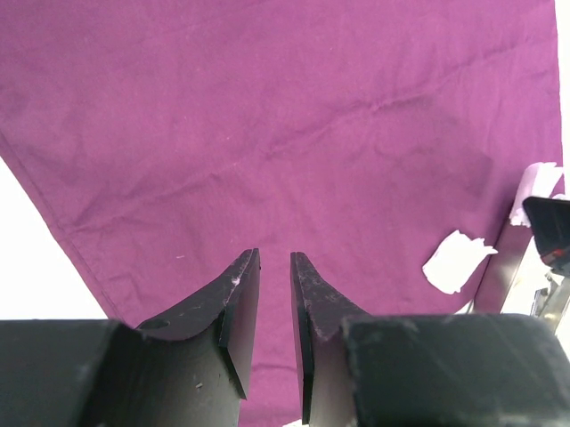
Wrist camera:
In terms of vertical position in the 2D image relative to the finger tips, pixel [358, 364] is further down.
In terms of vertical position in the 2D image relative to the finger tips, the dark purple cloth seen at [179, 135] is further up.
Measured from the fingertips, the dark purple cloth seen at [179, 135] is 189 millimeters away.
